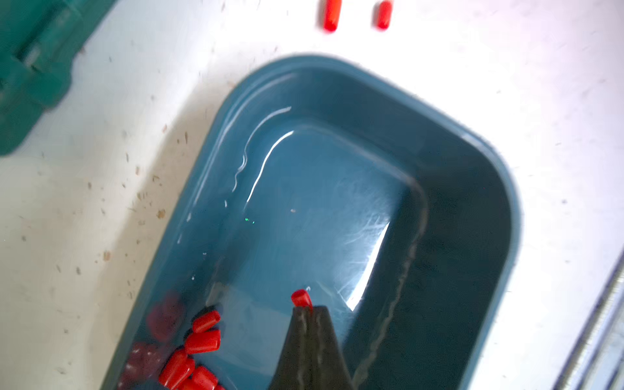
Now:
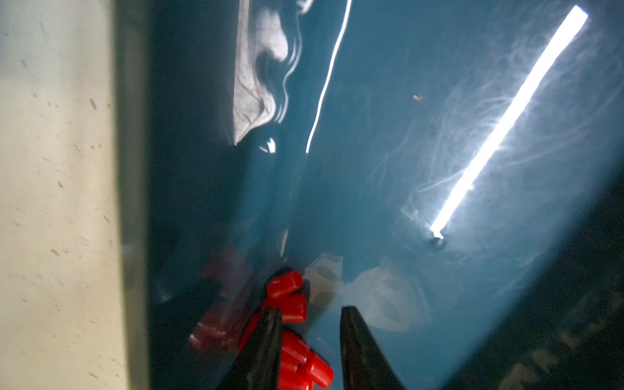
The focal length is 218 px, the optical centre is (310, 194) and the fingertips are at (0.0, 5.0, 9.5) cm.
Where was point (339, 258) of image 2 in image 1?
[248, 298]
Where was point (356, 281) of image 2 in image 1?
[259, 318]
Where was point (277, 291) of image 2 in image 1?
[199, 326]
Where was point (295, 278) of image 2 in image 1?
[215, 316]
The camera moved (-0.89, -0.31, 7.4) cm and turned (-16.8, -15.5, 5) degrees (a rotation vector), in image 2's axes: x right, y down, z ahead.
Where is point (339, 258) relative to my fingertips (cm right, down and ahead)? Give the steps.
Match in image 1: (248, 298)
Lens distortion: small, but non-square pixels can throw off triangulation
Estimated depth ≈ 10.5 cm
Right of the camera ≈ 1.4 cm
Down from the camera ≈ 2.9 cm
From the fingertips = (right, down, depth) − fingertips = (1.4, 2.9, 10.5) − (0.0, 5.0, 9.5) = (1.4, -2.1, 1.0) cm
Between the fingers? no
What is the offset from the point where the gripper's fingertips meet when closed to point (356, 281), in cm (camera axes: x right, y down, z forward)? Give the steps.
Match in image 1: (259, 318)
Lens distortion: small, but non-square pixels can throw off triangulation
Estimated depth ≈ 10.7 cm
Right of the camera ≈ 2.3 cm
Down from the camera ≈ 4.0 cm
From the fingertips = (right, down, depth) − fingertips = (2.3, 4.0, 10.7) − (0.0, 5.0, 9.5) = (2.3, -1.0, 1.2) cm
Between the fingers? maybe
